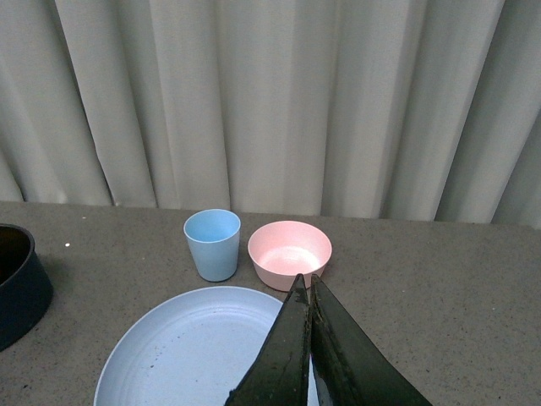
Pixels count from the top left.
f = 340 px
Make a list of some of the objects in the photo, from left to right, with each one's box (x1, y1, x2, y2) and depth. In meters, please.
1. black pot: [0, 224, 53, 351], 0.397 m
2. white plate: [94, 287, 281, 406], 0.383 m
3. blue cup: [183, 209, 241, 282], 0.495 m
4. pink bowl: [248, 221, 332, 292], 0.530 m

